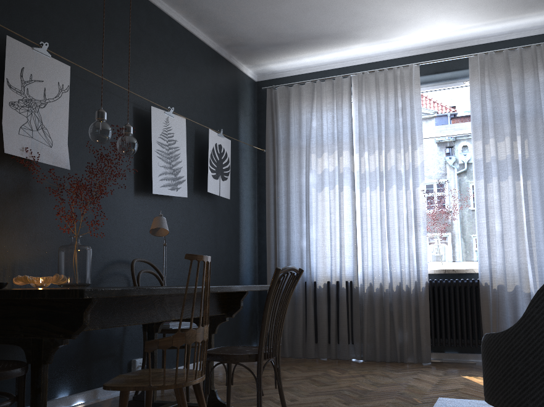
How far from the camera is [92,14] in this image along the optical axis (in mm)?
3757

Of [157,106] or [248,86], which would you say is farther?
[248,86]

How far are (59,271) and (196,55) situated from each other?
2616mm

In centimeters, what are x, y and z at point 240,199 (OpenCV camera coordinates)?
(-32, -4, 556)

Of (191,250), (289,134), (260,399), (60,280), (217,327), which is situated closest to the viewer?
(260,399)

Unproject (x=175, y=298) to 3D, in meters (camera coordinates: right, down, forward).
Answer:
(-0.47, 0.46, 2.65)

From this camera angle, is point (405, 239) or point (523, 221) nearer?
point (523, 221)

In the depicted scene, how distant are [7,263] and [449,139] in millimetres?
4074

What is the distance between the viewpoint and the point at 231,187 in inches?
213

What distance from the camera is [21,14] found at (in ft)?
10.5

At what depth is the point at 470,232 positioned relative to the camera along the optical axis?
517 centimetres

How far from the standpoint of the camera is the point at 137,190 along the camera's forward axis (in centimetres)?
405

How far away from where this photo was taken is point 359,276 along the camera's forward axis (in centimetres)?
515

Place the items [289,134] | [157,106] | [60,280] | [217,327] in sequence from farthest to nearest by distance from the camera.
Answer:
[289,134] > [157,106] > [217,327] > [60,280]

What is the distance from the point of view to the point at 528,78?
4.77 metres

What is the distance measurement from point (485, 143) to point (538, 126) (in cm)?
45

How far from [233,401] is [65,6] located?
270 cm

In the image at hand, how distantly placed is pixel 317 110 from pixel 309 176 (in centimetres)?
68

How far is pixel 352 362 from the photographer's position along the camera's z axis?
497 centimetres

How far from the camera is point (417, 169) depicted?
5.03m

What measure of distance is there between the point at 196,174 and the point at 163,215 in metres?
0.63

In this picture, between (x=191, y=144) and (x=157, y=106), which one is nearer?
(x=157, y=106)

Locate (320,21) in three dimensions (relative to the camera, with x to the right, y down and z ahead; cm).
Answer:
(43, -159, 481)
